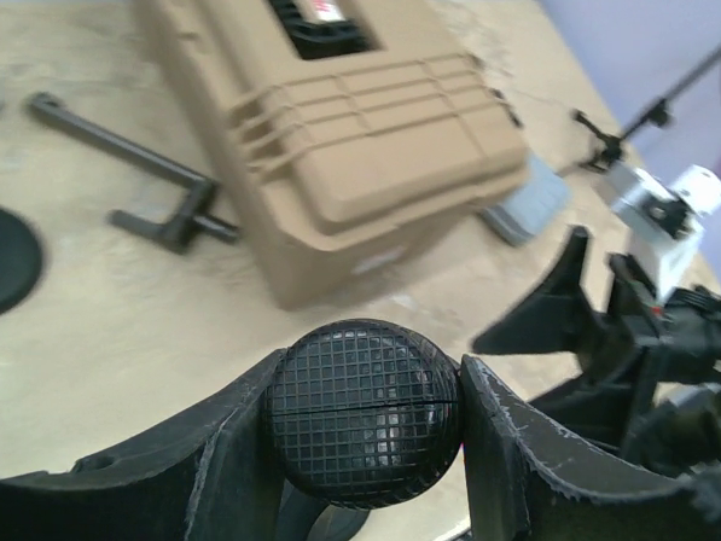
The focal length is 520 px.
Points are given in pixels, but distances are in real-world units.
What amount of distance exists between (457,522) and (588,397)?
29.6cm

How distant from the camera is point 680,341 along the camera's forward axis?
0.912 feet

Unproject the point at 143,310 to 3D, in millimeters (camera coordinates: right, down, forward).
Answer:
(-200, 38, 500)

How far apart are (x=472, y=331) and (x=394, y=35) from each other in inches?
12.98

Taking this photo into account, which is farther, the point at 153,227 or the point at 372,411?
the point at 153,227

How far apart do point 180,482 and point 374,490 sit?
58 millimetres

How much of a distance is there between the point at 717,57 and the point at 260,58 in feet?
2.07

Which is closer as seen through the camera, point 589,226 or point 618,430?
point 618,430

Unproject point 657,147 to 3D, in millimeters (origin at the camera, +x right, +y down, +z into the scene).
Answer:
(497, -205, 824)

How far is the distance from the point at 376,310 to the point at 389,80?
0.25 metres

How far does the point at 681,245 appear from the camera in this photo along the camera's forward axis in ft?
0.87

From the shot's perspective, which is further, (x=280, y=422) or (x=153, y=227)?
(x=153, y=227)

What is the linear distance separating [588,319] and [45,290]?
0.46 m

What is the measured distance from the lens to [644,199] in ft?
0.86

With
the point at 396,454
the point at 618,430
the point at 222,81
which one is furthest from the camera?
the point at 222,81

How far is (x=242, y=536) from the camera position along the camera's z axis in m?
0.09

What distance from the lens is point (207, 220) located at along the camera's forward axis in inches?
21.06

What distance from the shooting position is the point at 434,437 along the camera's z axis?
0.12 m

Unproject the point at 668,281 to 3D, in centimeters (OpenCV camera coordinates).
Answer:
(17.4, 0.6, 27.8)

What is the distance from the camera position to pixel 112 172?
0.55 m

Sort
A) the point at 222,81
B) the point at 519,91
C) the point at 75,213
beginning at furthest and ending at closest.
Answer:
the point at 519,91 > the point at 75,213 > the point at 222,81

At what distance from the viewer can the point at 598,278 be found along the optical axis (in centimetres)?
69.3

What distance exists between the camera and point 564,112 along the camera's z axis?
82.0cm
